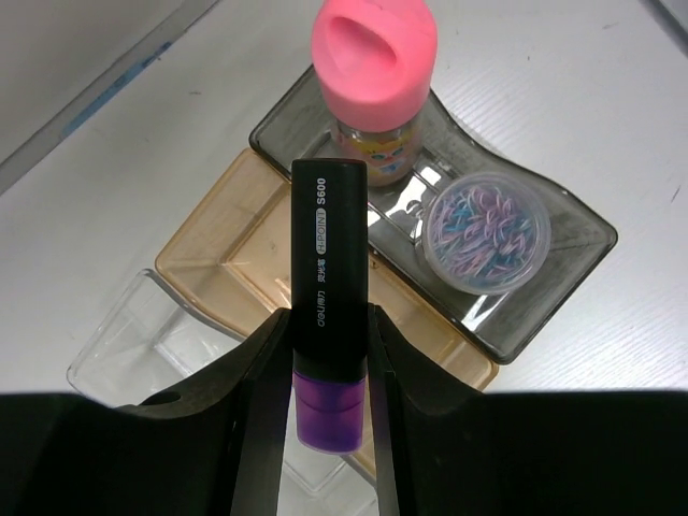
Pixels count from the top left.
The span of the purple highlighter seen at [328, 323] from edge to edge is 2.3 cm.
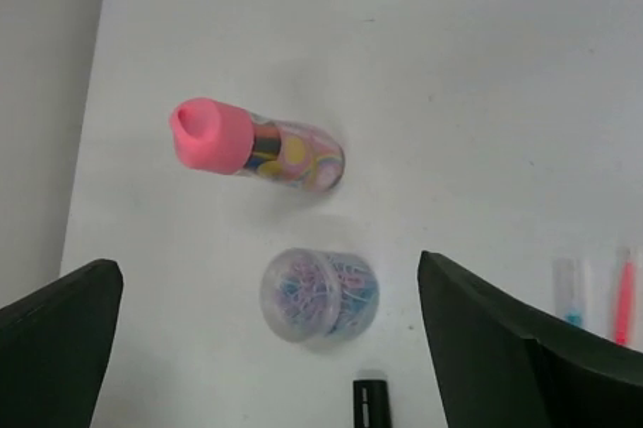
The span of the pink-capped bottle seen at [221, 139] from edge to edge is 3.4 cm.
